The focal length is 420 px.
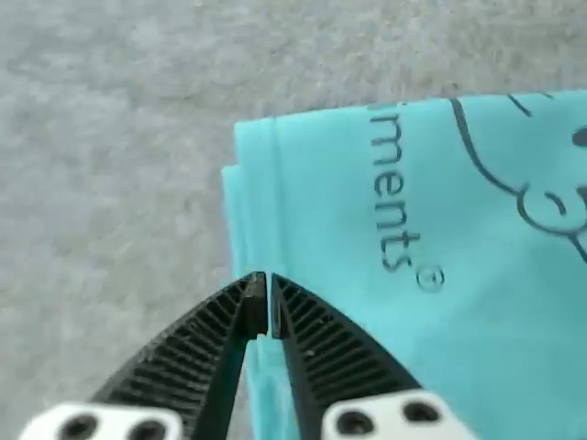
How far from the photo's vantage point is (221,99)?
0.188 metres

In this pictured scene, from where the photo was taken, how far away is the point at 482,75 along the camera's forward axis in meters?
0.181

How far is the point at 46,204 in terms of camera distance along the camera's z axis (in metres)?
0.196

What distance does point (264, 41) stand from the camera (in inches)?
7.32

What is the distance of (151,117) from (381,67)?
0.105m

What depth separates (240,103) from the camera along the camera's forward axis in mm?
188

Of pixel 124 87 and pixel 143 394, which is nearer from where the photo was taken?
pixel 143 394

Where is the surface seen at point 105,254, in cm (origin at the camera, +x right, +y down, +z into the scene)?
(-8.3, 1.7, 19.5)

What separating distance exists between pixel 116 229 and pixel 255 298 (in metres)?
0.105

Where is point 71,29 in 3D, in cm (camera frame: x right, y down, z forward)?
(-9.6, -8.5, 19.1)

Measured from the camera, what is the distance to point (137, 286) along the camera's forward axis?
0.195m

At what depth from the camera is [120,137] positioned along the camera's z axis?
192 mm

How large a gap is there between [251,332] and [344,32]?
13.6 cm

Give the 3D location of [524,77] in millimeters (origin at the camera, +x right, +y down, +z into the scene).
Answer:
(104, -60, 180)

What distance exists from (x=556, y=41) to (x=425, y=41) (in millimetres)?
56

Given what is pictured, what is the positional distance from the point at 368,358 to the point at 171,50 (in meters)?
0.159

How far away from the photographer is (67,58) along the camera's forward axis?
0.192m

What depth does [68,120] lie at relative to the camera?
193 mm

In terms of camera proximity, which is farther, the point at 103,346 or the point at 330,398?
the point at 103,346

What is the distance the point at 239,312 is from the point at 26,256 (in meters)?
0.139
